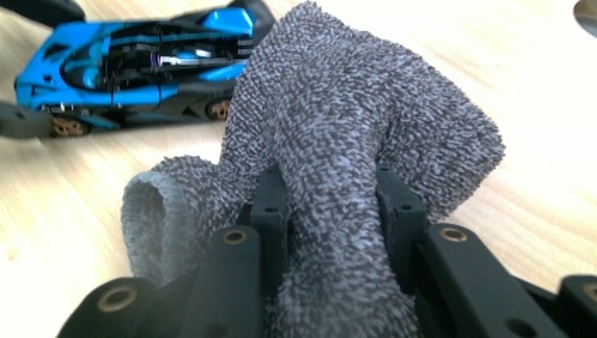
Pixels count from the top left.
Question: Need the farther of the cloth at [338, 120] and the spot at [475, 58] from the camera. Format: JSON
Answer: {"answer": "spot at [475, 58]"}

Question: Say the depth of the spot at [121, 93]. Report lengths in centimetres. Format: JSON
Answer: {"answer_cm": 15.7}

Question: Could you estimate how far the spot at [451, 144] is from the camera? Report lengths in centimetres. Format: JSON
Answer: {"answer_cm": 9.6}

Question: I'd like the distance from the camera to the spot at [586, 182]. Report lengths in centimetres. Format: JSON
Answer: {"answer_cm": 16.0}

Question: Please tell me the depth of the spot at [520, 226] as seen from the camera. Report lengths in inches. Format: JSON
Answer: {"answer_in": 6.0}

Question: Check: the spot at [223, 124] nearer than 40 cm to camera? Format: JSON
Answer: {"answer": true}

